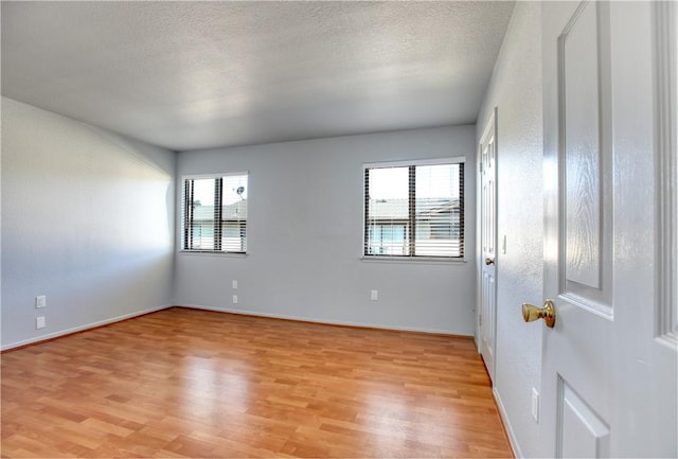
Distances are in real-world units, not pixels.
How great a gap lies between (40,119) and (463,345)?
5.04 m

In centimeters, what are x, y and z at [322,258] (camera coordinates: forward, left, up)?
(421, 22, -38)

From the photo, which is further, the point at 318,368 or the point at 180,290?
the point at 180,290

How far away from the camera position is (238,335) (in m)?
3.66

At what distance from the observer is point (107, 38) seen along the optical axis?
2.06 metres

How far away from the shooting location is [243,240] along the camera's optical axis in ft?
15.5

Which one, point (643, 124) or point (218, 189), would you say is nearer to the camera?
point (643, 124)

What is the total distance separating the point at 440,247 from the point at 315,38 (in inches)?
103

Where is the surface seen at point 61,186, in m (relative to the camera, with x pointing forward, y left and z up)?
(3.54, 3.08, 0.48)

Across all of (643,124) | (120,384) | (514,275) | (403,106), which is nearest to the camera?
(643,124)

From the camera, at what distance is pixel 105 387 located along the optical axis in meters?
2.39

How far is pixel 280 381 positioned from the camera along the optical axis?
8.22 ft

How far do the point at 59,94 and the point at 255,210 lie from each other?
2348 mm

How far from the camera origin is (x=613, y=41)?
520mm

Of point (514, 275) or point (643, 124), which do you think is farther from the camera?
point (514, 275)

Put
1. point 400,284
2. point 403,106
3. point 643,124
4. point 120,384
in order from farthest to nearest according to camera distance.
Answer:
point 400,284, point 403,106, point 120,384, point 643,124

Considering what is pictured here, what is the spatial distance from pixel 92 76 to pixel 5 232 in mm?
1827

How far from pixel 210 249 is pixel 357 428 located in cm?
377

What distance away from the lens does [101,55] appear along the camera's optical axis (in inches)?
89.4

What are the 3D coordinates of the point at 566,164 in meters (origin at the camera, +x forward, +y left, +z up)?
(0.71, -0.51, 0.14)

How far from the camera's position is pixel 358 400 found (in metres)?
2.22

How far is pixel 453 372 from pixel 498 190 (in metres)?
1.55

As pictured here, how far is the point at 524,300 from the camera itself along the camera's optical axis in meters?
1.57
